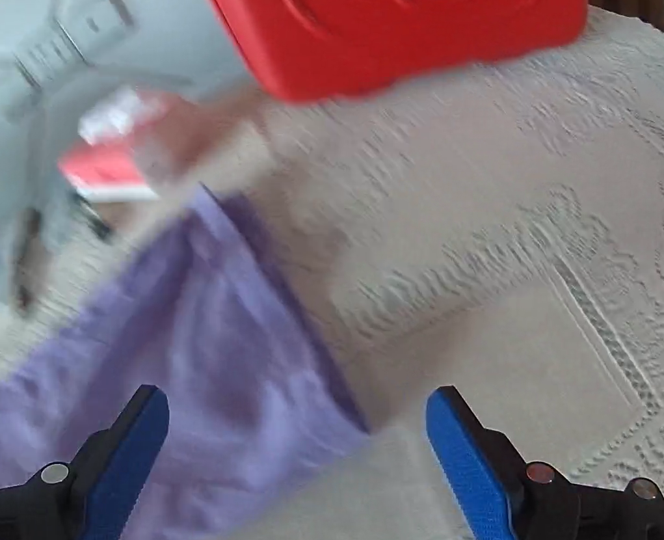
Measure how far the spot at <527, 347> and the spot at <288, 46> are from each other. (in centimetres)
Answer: That's roughly 23.4 centimeters.
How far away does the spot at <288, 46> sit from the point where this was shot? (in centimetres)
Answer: It's about 24.3 centimeters away.
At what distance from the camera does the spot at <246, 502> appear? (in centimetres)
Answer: Around 15.4 centimeters.
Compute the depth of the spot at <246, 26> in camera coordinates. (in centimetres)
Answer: The camera is 23.4 centimeters from the spot at <246, 26>.
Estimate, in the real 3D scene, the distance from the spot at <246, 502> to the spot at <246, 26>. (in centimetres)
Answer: That's roughly 28.2 centimeters.
